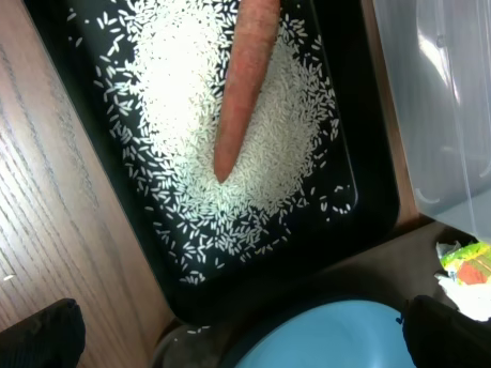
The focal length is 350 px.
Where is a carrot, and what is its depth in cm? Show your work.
Pixel: (256, 31)
Endpoints: (225, 86), (258, 93)
Span in pixels = sqrt((258 - 225)**2 + (93 - 86)**2) = 34 px
Real span ~ 2.2 cm
Distance = focal length * real span / span in pixels = 350 * 2.2 / 34 = 22.6 cm
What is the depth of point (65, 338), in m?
0.088
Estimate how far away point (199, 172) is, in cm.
25.3
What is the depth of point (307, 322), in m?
0.314
